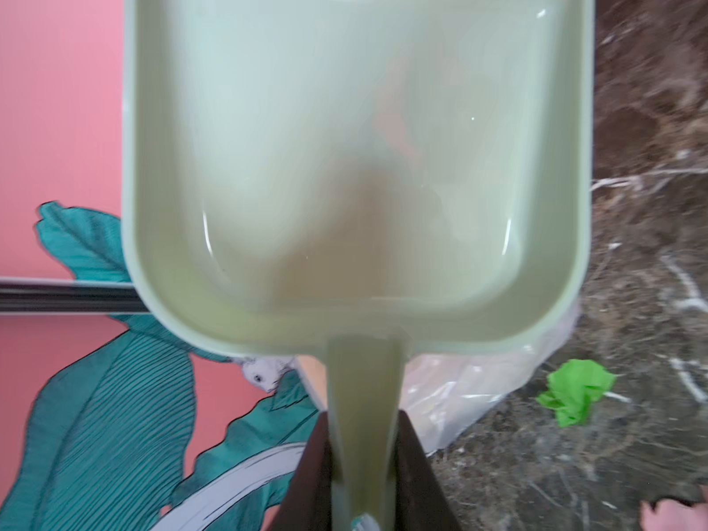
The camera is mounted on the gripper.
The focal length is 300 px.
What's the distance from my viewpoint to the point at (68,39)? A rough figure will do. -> roughly 12 inches
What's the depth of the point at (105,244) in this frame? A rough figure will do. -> roughly 19 inches
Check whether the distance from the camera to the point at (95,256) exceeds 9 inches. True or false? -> true
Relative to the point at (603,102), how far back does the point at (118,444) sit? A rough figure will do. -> roughly 3 inches
